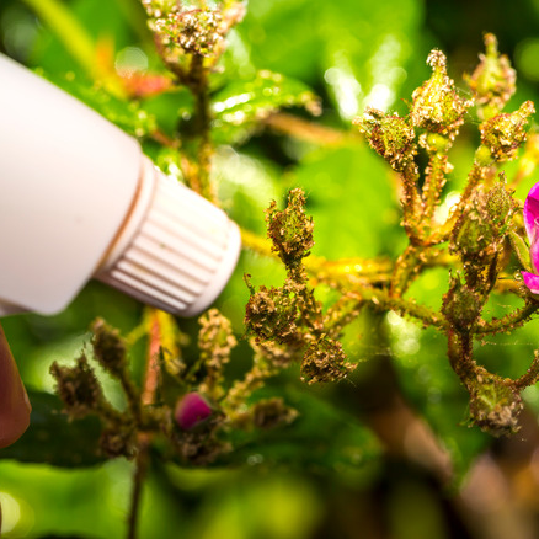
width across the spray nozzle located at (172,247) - 0.019 m
